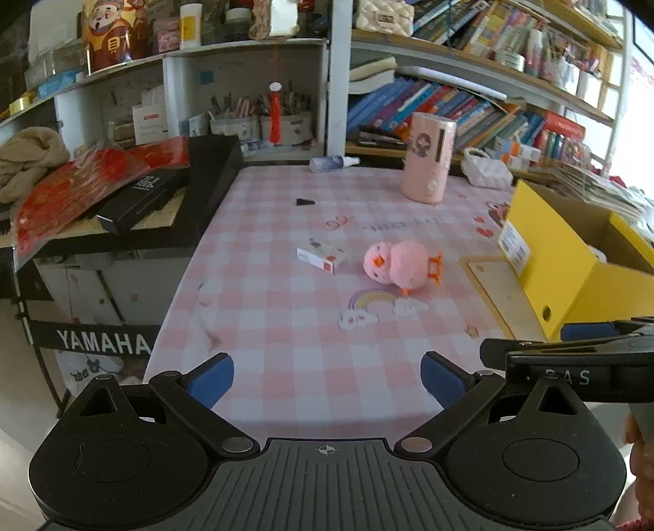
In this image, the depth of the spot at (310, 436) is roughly 0.212 meters.
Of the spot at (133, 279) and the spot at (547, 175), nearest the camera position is the spot at (547, 175).
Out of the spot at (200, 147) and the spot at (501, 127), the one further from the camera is the spot at (501, 127).
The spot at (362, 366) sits 0.266 meters from the camera.
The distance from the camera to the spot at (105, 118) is 0.746 meters.
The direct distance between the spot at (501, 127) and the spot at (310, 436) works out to 0.902 meters.
